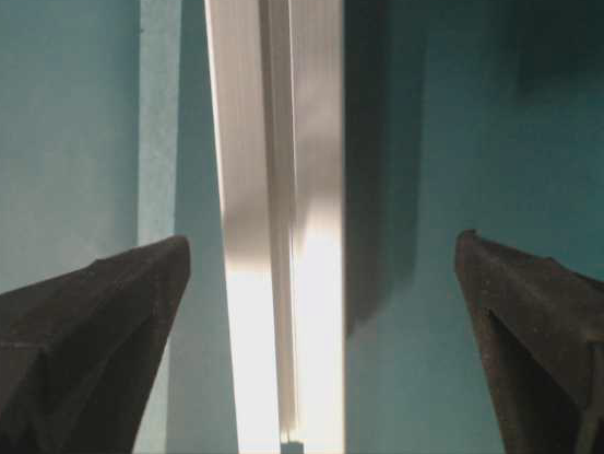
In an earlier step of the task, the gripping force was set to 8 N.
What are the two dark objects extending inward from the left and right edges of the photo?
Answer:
The gripper's fingers
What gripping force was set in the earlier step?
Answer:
The gripping force was set to 8 N.
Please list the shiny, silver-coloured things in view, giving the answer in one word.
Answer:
Bar
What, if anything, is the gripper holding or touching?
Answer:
The gripper does not appear to be holding or touching anything.
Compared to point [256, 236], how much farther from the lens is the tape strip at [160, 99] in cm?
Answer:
5.0 cm.
